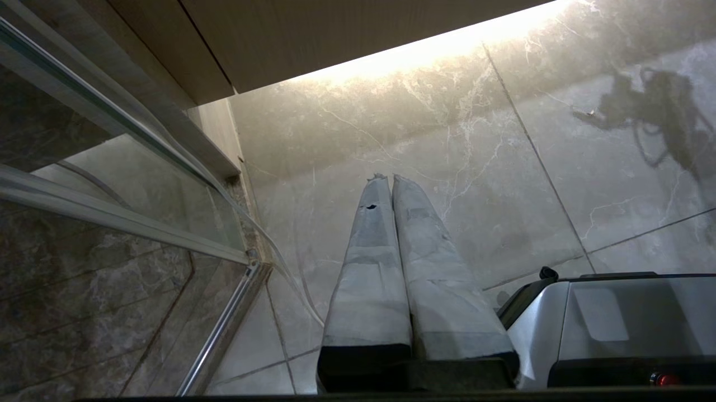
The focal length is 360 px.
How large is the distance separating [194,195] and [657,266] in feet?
2.537

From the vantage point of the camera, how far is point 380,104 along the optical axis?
724 mm

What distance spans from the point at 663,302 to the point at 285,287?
0.524 meters

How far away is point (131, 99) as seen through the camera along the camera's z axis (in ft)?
1.214

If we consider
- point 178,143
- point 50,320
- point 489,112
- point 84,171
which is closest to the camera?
point 84,171

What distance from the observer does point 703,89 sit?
2.353 feet

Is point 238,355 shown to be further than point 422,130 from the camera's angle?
No

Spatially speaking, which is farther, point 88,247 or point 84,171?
point 88,247

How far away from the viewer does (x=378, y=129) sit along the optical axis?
2.332 ft

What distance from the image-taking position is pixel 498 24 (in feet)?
2.427

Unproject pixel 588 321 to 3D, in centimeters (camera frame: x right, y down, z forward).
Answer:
(26.1, 12.1, 39.9)

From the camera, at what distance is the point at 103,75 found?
0.331 m

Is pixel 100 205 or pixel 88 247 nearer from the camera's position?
pixel 100 205

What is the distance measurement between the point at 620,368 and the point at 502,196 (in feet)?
1.148

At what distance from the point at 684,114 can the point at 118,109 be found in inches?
37.76

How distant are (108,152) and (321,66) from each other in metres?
0.305

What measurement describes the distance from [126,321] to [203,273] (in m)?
0.141

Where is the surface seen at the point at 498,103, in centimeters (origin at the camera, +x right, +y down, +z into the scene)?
(28.9, -22.2, 72.0)

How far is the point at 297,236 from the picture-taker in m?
0.660

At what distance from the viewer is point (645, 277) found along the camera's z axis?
0.395 meters

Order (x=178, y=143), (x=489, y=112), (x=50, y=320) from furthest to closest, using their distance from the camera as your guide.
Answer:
1. (x=489, y=112)
2. (x=50, y=320)
3. (x=178, y=143)

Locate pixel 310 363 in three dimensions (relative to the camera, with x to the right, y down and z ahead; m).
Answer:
(-0.074, 0.250, 0.600)

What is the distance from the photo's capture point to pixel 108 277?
60.6 cm
